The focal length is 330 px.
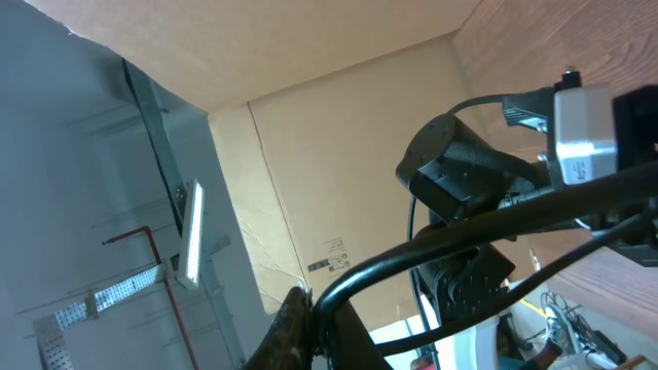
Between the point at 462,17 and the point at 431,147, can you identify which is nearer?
the point at 431,147

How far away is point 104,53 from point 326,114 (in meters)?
3.368

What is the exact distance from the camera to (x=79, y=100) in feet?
9.689

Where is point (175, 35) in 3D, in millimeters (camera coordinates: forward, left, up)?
(539, 245, 241)

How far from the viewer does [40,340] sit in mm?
1589

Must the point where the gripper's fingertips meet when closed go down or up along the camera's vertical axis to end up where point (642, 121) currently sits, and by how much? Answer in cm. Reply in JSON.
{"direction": "up", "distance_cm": 7.3}

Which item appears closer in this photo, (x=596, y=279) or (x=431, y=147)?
(x=431, y=147)

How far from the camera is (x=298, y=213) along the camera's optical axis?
3.232ft

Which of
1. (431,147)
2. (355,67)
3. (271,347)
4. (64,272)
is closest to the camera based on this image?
(271,347)

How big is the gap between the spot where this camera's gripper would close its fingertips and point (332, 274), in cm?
92.7

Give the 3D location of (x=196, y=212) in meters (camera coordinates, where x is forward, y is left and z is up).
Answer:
(3.136, 1.216, -0.269)

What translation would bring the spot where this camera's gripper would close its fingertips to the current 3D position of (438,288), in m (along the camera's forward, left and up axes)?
(0.192, -0.097, -0.055)

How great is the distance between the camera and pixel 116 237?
3089mm

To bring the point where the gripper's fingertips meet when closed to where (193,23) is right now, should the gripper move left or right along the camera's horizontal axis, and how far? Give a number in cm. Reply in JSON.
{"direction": "left", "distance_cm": 20.8}

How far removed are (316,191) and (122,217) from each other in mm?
3067

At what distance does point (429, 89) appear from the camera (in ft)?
3.239

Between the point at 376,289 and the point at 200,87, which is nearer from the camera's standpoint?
the point at 200,87

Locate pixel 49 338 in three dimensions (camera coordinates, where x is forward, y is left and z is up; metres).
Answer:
(1.600, 1.334, -0.749)

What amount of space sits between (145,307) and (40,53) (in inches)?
94.78

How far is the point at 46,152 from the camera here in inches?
107.25

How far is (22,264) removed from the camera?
2278 millimetres

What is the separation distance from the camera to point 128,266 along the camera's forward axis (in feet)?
10.325

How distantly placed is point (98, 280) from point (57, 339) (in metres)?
1.368

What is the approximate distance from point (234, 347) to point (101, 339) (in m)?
1.332

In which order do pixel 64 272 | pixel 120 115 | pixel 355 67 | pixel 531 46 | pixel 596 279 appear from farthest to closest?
pixel 120 115
pixel 64 272
pixel 355 67
pixel 596 279
pixel 531 46

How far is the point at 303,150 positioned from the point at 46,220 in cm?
263.9

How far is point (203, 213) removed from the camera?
131.62 inches
